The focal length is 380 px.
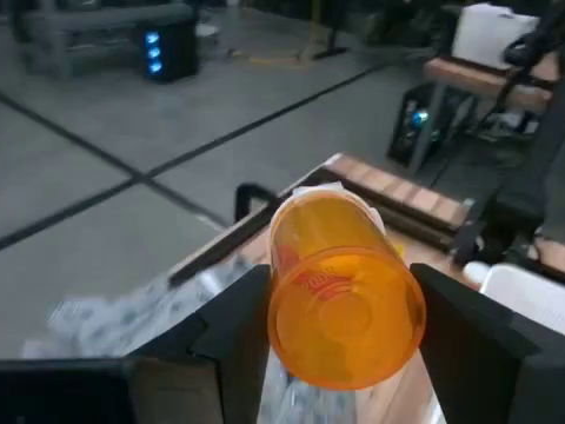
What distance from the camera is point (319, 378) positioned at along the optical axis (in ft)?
0.300

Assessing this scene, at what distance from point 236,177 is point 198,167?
0.851 ft

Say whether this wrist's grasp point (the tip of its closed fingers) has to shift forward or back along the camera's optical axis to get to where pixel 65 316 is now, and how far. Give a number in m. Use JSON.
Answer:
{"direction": "forward", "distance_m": 0.304}

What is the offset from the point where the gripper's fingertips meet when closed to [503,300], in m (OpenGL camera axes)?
(0.180, -0.060, -0.218)

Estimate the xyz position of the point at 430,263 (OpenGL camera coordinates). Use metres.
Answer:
(0.264, -0.092, -0.662)

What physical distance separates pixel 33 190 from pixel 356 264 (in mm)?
2482

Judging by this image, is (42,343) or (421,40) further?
(421,40)

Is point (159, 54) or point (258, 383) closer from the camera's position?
point (258, 383)

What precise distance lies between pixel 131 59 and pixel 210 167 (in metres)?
2.219

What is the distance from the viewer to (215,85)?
369.8cm

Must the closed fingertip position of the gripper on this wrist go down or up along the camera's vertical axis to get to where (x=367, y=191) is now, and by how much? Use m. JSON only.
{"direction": "up", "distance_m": 0.063}

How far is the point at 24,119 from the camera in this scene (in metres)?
2.795

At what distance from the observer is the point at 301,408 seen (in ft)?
1.058

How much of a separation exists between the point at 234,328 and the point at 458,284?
54mm

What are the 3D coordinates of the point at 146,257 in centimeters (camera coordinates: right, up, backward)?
(-62.6, -21.1, -181.3)

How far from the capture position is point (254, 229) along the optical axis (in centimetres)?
68.7

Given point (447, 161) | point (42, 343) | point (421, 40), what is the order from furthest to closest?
point (421, 40), point (447, 161), point (42, 343)

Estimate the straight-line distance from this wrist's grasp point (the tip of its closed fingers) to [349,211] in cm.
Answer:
2.4

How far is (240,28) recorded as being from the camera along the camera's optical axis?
5455mm

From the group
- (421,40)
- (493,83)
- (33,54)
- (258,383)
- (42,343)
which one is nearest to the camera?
(258,383)

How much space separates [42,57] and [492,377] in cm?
412.8

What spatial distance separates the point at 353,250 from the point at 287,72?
441.7cm

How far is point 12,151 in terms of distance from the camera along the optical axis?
2.443 metres

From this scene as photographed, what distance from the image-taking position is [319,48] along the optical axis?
508.9 cm

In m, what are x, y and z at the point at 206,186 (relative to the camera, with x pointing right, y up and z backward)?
(-0.450, 0.151, -2.335)

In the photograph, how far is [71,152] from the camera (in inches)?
98.27
